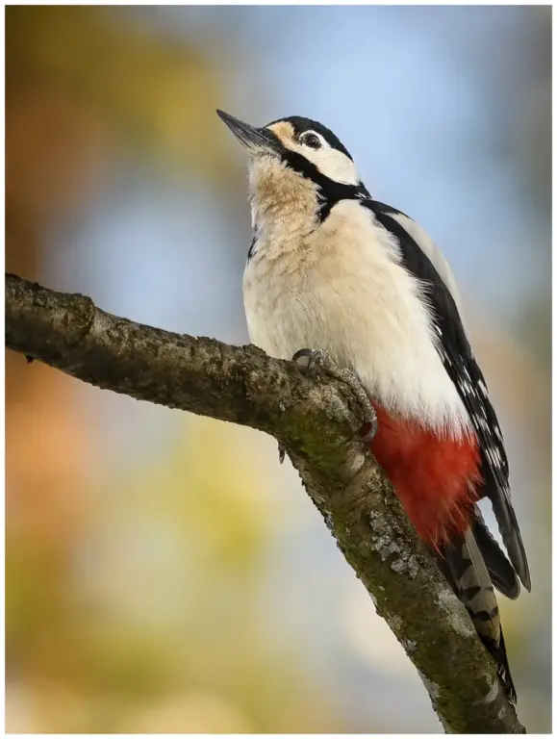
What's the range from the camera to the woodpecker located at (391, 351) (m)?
Approximately 0.414 metres
